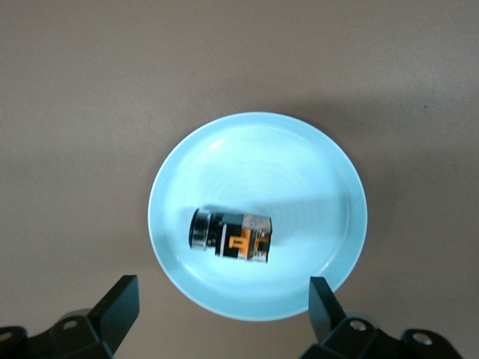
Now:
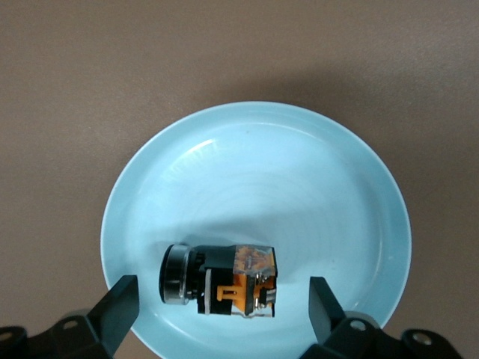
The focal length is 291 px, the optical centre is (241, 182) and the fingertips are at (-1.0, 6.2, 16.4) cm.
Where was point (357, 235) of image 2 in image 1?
[331, 216]
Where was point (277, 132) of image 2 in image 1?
[280, 135]
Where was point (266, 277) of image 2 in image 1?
[264, 233]
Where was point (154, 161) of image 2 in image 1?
[191, 149]
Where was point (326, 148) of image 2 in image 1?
[315, 150]
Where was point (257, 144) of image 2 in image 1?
[265, 142]
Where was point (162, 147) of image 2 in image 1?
[199, 139]
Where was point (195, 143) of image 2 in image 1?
[221, 138]
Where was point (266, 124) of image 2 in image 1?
[273, 129]
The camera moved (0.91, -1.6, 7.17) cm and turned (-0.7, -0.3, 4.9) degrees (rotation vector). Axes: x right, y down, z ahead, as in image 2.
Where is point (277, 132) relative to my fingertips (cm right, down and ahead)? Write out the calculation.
In image 1: (280, 135)
Lens distortion: small
Without the rotation = (280, 135) rotated by (0.7, 0.3, -4.9) degrees = (277, 128)
Shift in y = 128 − 132 = -4 px, too small to triangulate
Depth ≈ 16.6 cm
Right of the camera = (x − centre x) × depth ÷ focal length = (277 − 241) × 16.6 ÷ 291 = 2.1 cm
Down from the camera = (y − centre y) × depth ÷ focal length = (132 − 182) × 16.6 ÷ 291 = -2.9 cm
From the fingertips = (right, down, depth) − fingertips = (2.1, -2.9, 16.6) − (-1.0, 6.2, 16.4) = (3.1, -9.1, 0.2) cm
Between the fingers? no
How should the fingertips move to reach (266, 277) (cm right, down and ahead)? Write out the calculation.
In image 1: (264, 233)
Lens distortion: small
Without the rotation = (264, 233) rotated by (0.7, 0.3, -4.9) degrees = (270, 227)
Shift in y = 227 − 277 = -50 px
Pixels from centre = 227 − 182 = 45 px
Depth = (focal length × move down − pixels from centre × move ahead) ÷ shift = (291 × (-1.6) − 45 × 7.17) ÷ (-50) = (-465.6 − 322.65) ÷ (-50) = -788.25 ÷ (-50) = 15.8 cm
Right of the camera = (x − centre x) × depth ÷ focal length = (266 − 241) × 15.8 ÷ 291 = 1.4 cm
Down from the camera = (y − centre y) × depth ÷ focal length = (277 − 182) × 15.8 ÷ 291 = 5.2 cm
From the fingertips = (right, down, depth) − fingertips = (1.4, 5.2, 15.8) − (-1.0, 6.2, 16.4) = (2.4, -1.0, -0.6) cm
Between the fingers? maybe
